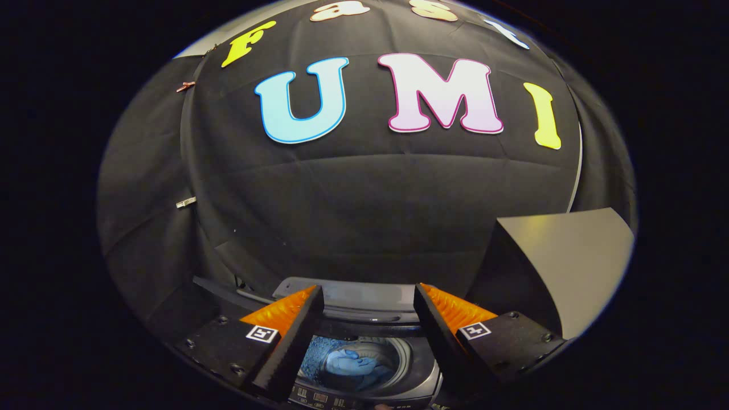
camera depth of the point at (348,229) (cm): 59.9
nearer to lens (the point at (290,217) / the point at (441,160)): point at (441,160)
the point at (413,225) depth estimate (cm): 57.2
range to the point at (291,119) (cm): 45.6
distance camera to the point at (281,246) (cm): 67.1
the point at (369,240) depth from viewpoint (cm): 61.1
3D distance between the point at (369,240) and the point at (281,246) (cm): 35.8
